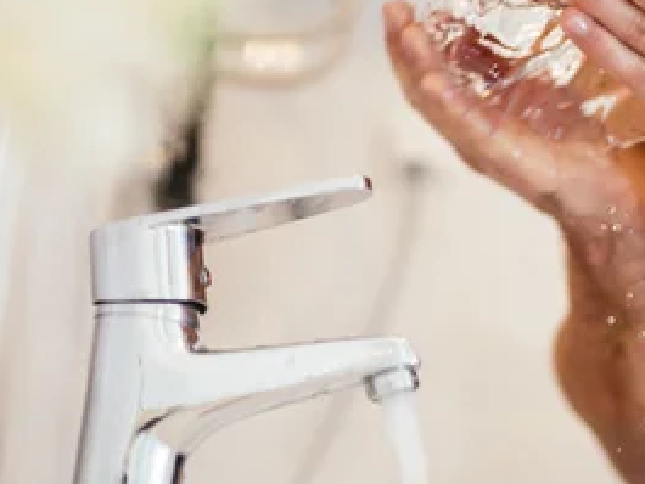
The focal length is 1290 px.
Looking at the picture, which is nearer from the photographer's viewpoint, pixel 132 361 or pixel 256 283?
pixel 132 361

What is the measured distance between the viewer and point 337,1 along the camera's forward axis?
3.65ft

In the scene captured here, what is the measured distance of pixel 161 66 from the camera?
2.22 feet

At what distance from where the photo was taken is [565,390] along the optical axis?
1.02m

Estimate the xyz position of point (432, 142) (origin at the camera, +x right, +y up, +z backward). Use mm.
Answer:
(93, 85, -1088)

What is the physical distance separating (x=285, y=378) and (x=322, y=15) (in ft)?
2.33

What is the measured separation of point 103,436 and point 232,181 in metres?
0.38

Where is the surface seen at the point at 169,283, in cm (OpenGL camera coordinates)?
(-6, -2, -47)

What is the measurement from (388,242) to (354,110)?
0.40 feet

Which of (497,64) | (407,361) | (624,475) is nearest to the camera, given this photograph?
(407,361)

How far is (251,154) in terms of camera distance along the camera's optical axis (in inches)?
36.9

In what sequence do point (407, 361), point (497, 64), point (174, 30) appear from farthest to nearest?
point (497, 64)
point (174, 30)
point (407, 361)

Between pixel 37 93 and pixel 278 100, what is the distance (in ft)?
1.70

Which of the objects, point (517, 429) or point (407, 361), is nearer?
point (407, 361)

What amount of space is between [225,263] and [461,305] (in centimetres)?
60

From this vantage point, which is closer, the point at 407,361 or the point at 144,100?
the point at 407,361

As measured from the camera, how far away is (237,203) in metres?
0.49

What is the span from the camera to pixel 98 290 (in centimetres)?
48

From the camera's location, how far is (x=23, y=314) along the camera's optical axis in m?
0.61

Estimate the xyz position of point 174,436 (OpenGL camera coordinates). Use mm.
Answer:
(-54, -71, -474)

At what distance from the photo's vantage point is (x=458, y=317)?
1157mm

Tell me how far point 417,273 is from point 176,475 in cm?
68

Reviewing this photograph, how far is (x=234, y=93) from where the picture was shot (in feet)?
3.21
